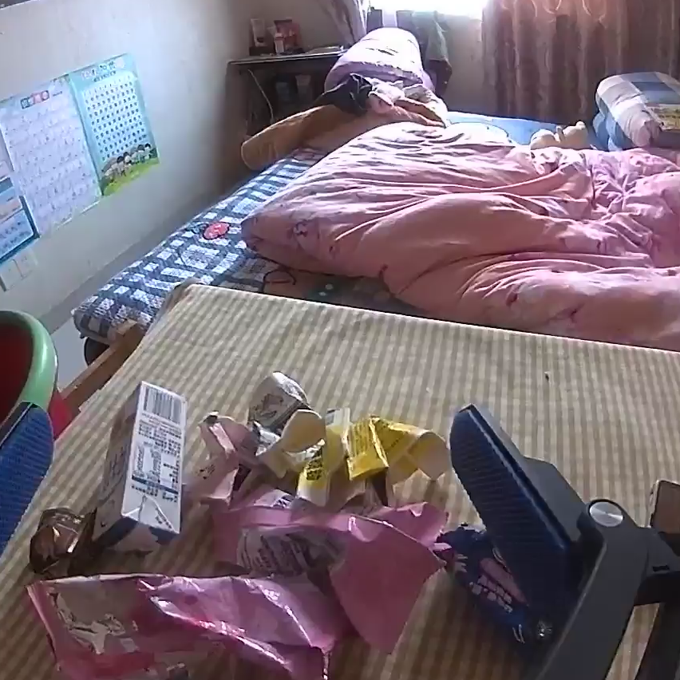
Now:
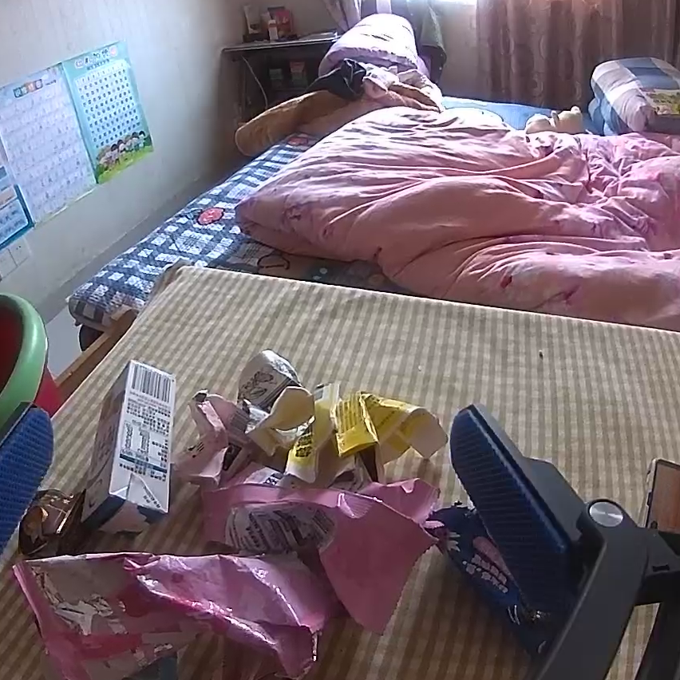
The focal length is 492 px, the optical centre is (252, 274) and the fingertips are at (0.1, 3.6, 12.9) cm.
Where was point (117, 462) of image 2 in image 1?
[129, 483]
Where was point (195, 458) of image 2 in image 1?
[205, 479]
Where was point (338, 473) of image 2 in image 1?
[348, 497]
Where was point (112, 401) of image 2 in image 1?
[123, 422]
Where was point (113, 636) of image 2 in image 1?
[126, 655]
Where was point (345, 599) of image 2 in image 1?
[355, 619]
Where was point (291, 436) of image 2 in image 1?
[301, 459]
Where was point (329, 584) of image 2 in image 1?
[339, 605]
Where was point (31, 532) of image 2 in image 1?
[42, 551]
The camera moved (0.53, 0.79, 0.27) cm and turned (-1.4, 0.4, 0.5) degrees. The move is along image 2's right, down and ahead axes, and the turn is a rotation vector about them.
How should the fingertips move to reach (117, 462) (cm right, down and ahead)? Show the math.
In image 1: (129, 483)
Lens distortion: large, but it has little effect on this depth
With the camera's turn undone = (129, 483) rotated by (1.4, -0.4, -0.5) degrees = (128, 470)
Disparity in x = 128 − 117 = 11 px
Pixels from centre = 128 − 252 = -124 px
Depth = (focal length × move right − pixels from centre × move ahead) ÷ disparity = (492 × 0.53 − (-124) × 0.27) ÷ 11 = (260.76 − (-33.48)) ÷ 11 = 294.24 ÷ 11 = 26.7 cm
Right of the camera ≈ -7.9 cm
Down from the camera ≈ 11.0 cm
Offset = (right, down, depth) − fingertips = (-7.9, 11.0, 26.7) − (0.1, 3.6, 12.9) = (-8.0, 7.4, 13.8) cm
Would closing now pinch that exact spot? no
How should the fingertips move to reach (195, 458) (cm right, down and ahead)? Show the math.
In image 1: (205, 479)
Lens distortion: too large to triangulate
Depth by eye ≈ 29.2 cm
Right of the camera ≈ -3.6 cm
Down from the camera ≈ 11.5 cm
Offset = (right, down, depth) − fingertips = (-3.6, 11.5, 29.2) − (0.1, 3.6, 12.9) = (-3.7, 7.9, 16.3) cm
Would closing now pinch that exact spot? no
